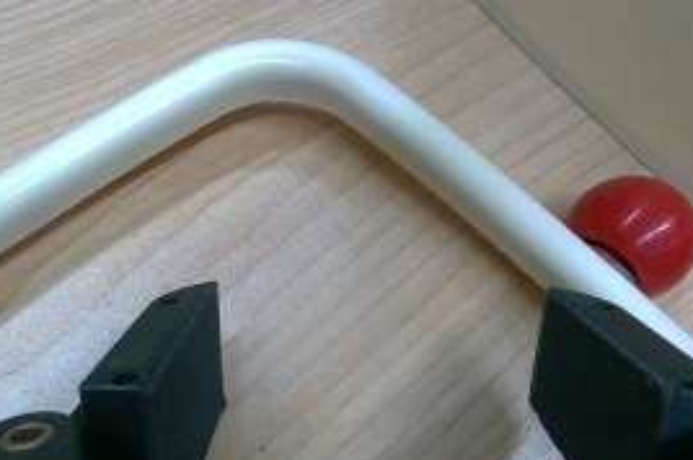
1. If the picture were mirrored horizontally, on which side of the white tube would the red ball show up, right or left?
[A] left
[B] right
[A]
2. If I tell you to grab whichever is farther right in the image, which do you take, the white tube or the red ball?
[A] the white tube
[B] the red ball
[B]
